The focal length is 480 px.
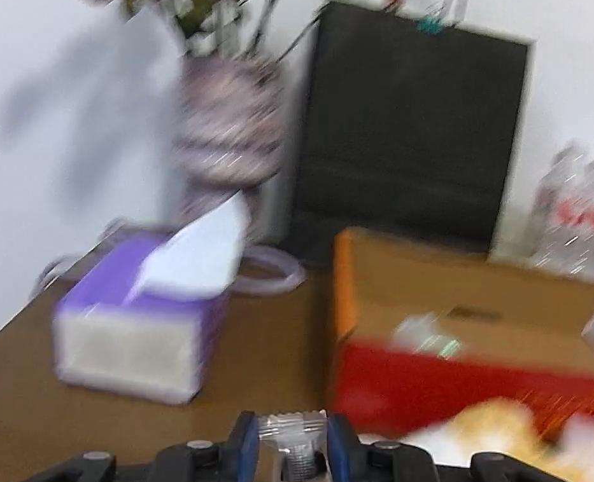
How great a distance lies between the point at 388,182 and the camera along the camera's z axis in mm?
546

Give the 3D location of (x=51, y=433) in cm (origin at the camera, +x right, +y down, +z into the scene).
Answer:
(-15.3, 11.5, 24.9)

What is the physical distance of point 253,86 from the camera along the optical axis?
51.4cm

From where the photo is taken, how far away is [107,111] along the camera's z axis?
2.108ft

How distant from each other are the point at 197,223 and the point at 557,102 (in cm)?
54.8

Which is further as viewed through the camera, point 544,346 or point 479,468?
point 544,346

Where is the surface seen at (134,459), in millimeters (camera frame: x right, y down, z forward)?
(-96, 125, 244)

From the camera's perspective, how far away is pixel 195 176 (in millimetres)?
543

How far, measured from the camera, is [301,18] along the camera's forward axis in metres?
0.60

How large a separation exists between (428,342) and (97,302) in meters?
0.23

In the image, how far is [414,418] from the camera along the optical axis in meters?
0.28

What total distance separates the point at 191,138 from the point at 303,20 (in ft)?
0.76

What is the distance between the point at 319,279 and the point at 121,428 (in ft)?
1.04

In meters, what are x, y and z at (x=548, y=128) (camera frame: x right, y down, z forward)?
(0.368, -0.177, 0.621)

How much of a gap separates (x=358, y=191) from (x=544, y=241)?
0.30 metres

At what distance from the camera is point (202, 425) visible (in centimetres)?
28.2

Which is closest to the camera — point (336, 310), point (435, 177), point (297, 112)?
point (336, 310)

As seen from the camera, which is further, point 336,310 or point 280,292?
point 280,292

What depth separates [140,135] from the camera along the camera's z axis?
65.2cm

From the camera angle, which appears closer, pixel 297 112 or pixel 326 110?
pixel 326 110

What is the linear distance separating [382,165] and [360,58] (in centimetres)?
12.8

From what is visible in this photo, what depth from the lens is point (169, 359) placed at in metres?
0.29

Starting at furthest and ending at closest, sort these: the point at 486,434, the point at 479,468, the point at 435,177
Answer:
the point at 435,177
the point at 486,434
the point at 479,468
